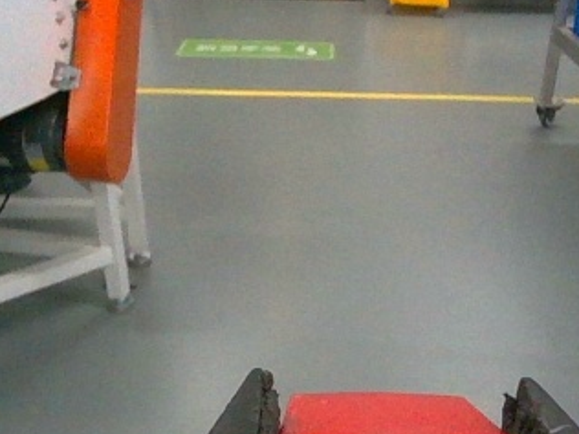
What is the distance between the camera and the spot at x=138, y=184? 6.4 feet
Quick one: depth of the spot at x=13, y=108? 4.4 feet
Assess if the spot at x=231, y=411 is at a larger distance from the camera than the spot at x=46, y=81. nope
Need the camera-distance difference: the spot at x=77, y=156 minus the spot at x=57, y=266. -0.9 feet
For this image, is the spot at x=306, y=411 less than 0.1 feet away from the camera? nope
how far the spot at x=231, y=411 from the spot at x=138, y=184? 6.3 feet
